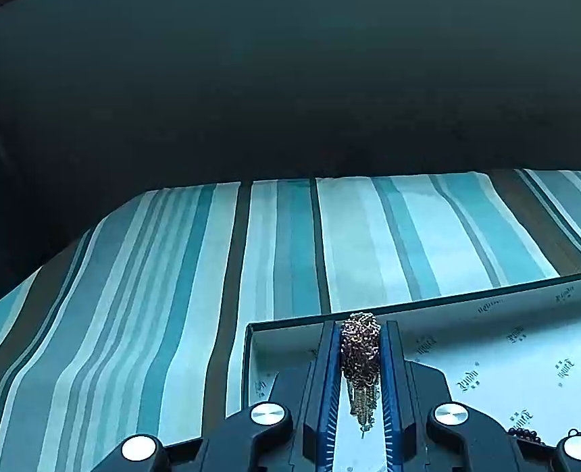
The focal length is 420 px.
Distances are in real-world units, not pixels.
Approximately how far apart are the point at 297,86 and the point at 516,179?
0.377 meters

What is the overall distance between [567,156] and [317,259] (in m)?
0.669

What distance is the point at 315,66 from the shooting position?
2.085 ft

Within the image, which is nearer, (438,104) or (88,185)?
(438,104)

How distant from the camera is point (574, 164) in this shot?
0.728 meters

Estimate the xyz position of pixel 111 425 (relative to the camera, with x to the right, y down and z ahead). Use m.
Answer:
(-0.138, 0.137, 0.266)

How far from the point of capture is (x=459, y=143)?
2.339ft

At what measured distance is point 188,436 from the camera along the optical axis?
0.844 ft

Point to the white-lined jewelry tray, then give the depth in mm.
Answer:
(564, 296), 282 mm

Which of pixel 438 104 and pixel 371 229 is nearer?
pixel 371 229

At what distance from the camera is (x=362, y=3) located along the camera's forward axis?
1.870 ft

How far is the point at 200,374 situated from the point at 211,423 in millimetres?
43

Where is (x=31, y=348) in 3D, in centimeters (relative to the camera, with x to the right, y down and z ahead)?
(-26.6, 11.0, 34.9)

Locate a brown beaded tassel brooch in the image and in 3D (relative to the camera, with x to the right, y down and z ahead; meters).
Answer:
[361, 357], at (0.021, 0.036, 0.119)

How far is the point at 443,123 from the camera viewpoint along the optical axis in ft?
2.264

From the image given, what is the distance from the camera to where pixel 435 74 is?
2.086ft

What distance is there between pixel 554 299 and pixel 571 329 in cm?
3.0

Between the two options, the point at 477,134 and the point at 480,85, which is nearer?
the point at 480,85

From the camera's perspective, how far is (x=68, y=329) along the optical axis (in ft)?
1.209
